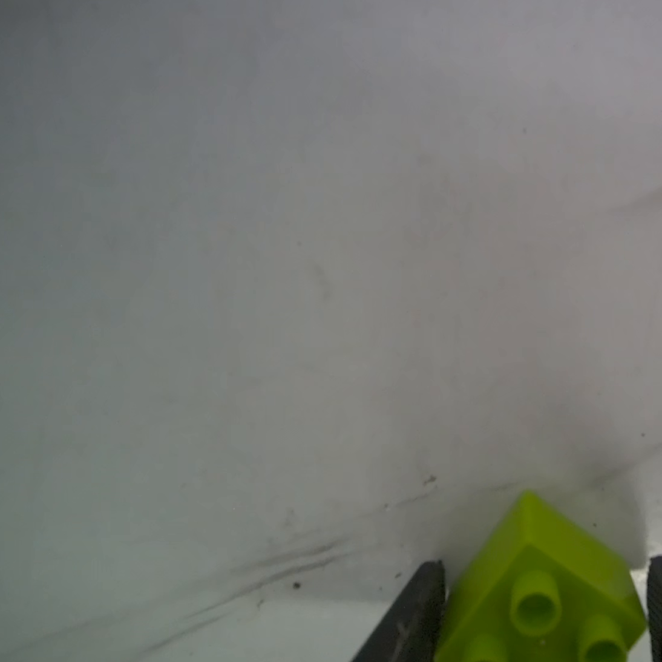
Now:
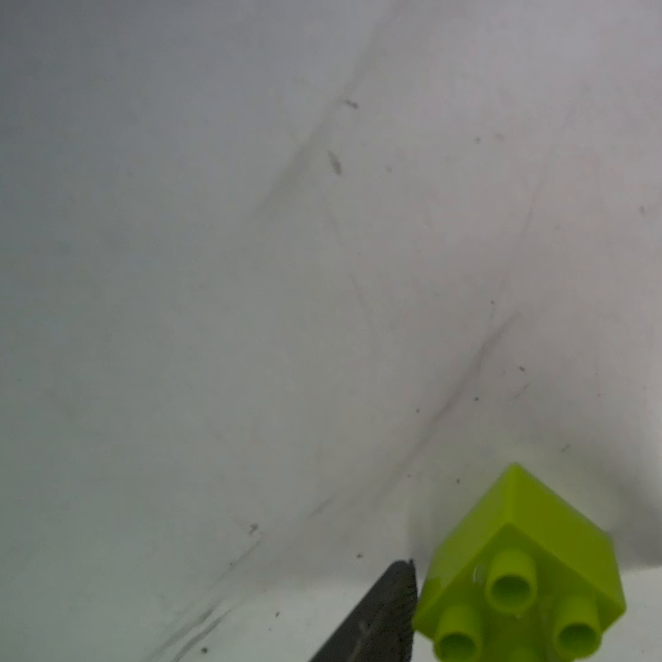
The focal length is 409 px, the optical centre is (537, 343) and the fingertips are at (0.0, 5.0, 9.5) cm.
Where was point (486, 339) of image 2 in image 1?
out of view
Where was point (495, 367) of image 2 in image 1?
out of view
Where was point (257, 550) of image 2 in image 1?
[420, 502]
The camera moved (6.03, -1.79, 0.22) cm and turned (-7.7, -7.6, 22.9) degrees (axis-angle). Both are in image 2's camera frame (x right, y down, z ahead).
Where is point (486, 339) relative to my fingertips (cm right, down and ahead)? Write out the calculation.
Match in image 1: out of view, so can't triangulate
Depth by eye ~ 7.8 cm
Right of the camera = (x - centre x) * depth / focal length = (486 - 537) * 7.8 / 409 = -1.0 cm
Down from the camera = (y - centre y) * depth / focal length = (339 - 343) * 7.8 / 409 = -0.1 cm
From the fingertips = (right, down, depth) - fingertips = (-1.0, -0.1, 7.8) - (0.0, 5.0, 9.5) = (-1.0, -5.1, -1.7) cm
Between the fingers? no
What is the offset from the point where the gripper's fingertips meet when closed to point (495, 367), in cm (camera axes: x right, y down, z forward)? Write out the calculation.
Match in image 1: out of view, so can't triangulate
Depth by eye ~ 8.0 cm
Right of the camera = (x - centre x) * depth / focal length = (495 - 537) * 8.0 / 409 = -0.8 cm
Down from the camera = (y - centre y) * depth / focal length = (367 - 343) * 8.0 / 409 = 0.5 cm
From the fingertips = (right, down, depth) - fingertips = (-0.8, 0.5, 8.0) - (0.0, 5.0, 9.5) = (-0.8, -4.5, -1.5) cm
Between the fingers? no
